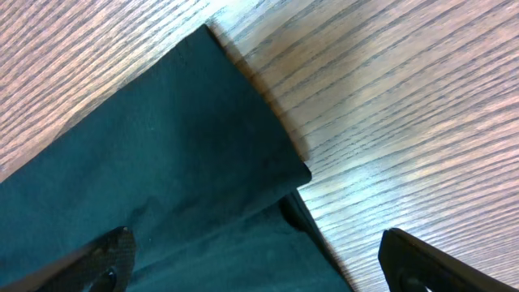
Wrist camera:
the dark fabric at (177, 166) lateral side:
left
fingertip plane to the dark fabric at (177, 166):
8.4 centimetres
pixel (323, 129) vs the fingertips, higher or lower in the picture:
higher
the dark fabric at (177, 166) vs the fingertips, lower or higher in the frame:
higher
